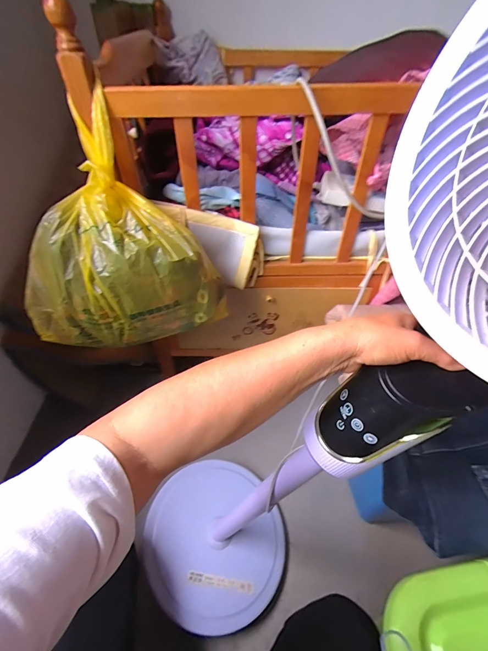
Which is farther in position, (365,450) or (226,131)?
(226,131)

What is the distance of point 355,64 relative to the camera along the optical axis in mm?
855

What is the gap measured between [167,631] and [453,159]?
0.924m

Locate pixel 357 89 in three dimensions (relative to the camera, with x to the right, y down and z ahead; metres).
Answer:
(0.170, -0.354, 0.461)

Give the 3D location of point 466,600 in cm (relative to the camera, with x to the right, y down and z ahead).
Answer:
(29.5, 36.4, 40.7)

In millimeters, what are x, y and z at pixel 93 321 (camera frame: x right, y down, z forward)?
(-272, -6, 555)

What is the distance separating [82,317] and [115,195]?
21.9 cm

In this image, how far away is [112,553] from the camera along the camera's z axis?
0.226 m

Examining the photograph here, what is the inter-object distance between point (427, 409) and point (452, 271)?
142mm

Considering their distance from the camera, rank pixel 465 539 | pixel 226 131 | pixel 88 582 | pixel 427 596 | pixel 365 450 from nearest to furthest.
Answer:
pixel 88 582 → pixel 365 450 → pixel 427 596 → pixel 465 539 → pixel 226 131

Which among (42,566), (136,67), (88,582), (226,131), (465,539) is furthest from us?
(136,67)

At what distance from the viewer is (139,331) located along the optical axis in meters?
0.586

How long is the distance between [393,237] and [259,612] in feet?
2.587

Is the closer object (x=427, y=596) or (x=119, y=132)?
(x=427, y=596)

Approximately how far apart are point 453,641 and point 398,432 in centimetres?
32.2

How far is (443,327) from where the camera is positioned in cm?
20.3

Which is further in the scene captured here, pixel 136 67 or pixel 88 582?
pixel 136 67

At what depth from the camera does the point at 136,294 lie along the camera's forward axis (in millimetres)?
519

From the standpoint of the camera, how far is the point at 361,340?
277 millimetres

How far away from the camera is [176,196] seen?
625mm

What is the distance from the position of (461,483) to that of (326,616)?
0.287 meters

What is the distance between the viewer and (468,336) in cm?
19.4

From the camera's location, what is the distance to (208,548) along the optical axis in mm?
679
